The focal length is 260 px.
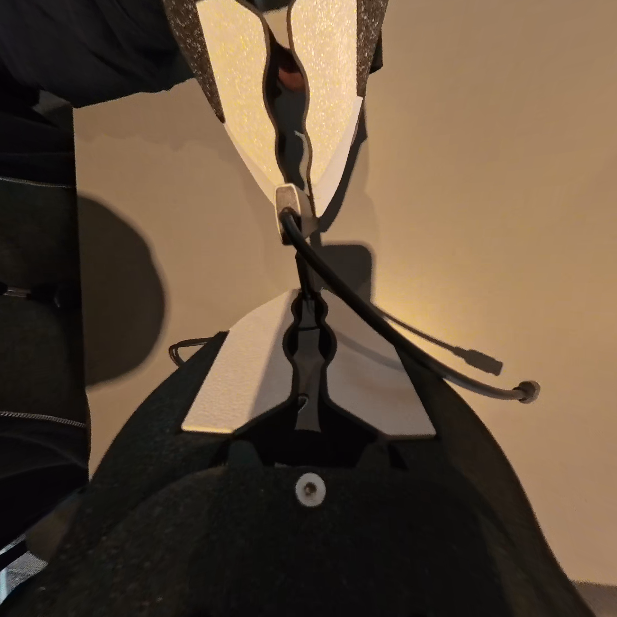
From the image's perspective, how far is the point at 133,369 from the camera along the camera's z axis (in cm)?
24.5

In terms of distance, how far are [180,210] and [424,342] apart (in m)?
0.241

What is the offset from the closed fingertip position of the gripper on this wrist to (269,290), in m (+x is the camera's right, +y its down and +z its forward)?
(-0.034, -0.008, 0.076)

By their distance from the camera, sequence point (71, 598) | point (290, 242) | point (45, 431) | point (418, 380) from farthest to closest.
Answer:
point (45, 431)
point (290, 242)
point (418, 380)
point (71, 598)

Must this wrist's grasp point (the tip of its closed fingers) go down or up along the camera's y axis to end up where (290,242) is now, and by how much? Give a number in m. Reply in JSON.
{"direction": "up", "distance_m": 0.019}

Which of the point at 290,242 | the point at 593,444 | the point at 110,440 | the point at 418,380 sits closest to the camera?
the point at 418,380

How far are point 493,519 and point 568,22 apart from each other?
0.311 metres

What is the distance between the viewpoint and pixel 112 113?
10.12 inches

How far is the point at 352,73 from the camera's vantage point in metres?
0.110

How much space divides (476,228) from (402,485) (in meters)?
0.198

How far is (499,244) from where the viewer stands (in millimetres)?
187

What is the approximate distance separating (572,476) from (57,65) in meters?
0.513

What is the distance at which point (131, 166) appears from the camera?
0.251m

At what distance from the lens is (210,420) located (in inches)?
2.58

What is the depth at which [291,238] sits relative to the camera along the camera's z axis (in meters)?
0.095

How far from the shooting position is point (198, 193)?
236 mm

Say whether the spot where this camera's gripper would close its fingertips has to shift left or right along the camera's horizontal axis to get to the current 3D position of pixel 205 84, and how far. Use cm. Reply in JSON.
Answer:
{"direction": "left", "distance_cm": 4.8}

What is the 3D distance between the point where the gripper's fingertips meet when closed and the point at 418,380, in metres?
0.079

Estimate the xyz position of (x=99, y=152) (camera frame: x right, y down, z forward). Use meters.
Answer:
(-0.209, -0.156, 0.259)

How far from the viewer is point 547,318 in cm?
18.0

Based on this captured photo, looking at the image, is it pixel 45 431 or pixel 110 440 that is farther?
pixel 110 440

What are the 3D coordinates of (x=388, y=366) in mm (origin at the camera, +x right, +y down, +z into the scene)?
(26, 19, 84)

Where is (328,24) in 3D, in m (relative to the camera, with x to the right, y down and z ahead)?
(0.008, -0.114, 0.104)

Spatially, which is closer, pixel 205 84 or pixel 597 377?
pixel 205 84

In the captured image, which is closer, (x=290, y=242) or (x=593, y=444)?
(x=290, y=242)

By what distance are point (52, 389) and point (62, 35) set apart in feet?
0.968

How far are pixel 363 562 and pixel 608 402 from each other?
23.1 centimetres
